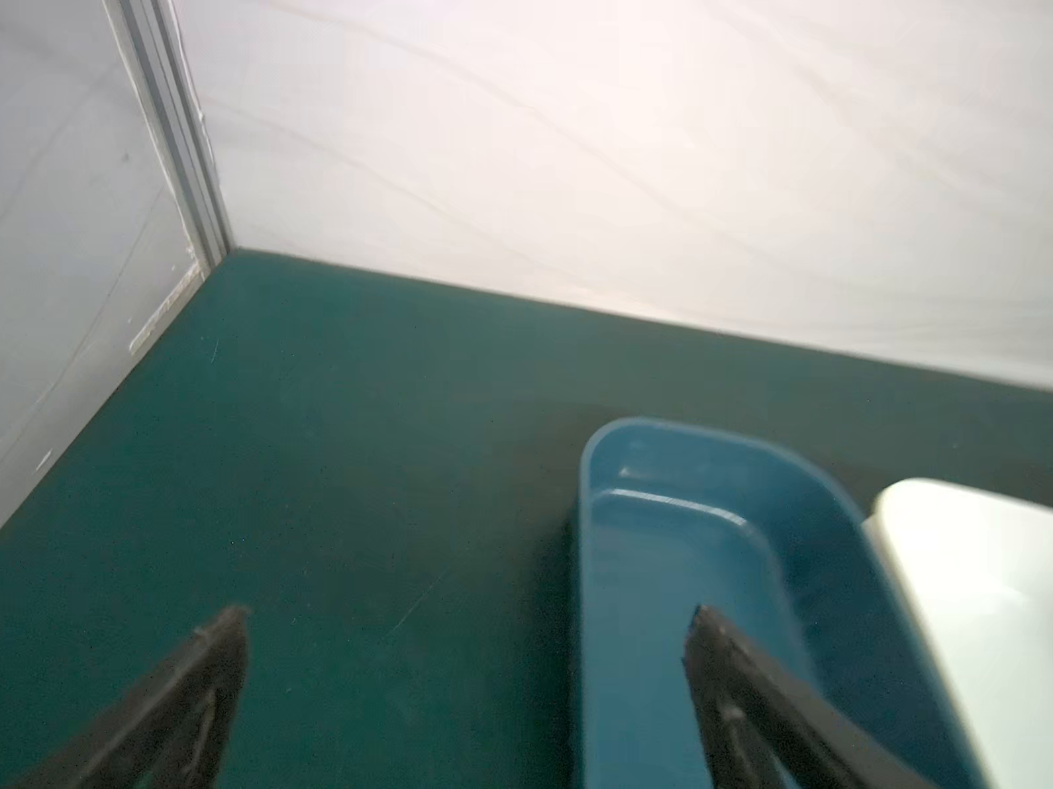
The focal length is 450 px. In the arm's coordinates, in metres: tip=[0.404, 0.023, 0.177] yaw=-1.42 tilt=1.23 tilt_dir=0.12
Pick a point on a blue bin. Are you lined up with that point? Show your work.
Blue bin: at (711, 519)
Spot straight below the gripper: (427, 754)
Gap right in the image ≈ 0.192 m
Gap up in the image ≈ 0.121 m
Image right, in the arm's axes = (cos(yaw), sin(yaw)) = (cos(-1.42), sin(-1.42)) = (0.150, -0.989)
Image up, in the arm's axes = (-sin(yaw), cos(yaw)) = (0.989, 0.150)
Move = gap right × image right + gap up × image up = 0.192 × (0.150, -0.989) + 0.121 × (0.989, 0.150) = (0.148, -0.172) m
New position = tip + move = (0.404, 0.023) + (0.148, -0.172) = (0.552, -0.149) m
Distance to move = √(0.148² + (-0.172)²) = 0.227 m
Lined up (within 0.02 m)? 0.227 ≥ 0.02, so no
